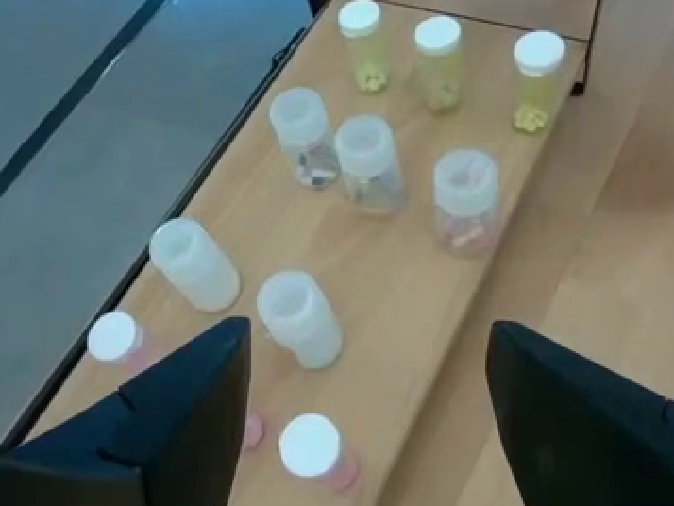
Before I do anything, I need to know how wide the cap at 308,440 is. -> I'd put it at 2.6cm.
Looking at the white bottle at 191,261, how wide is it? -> Just about 3.2cm.
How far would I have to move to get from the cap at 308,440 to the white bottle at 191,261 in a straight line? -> I get 11.9cm.
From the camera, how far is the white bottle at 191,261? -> Looks like 32.9cm.
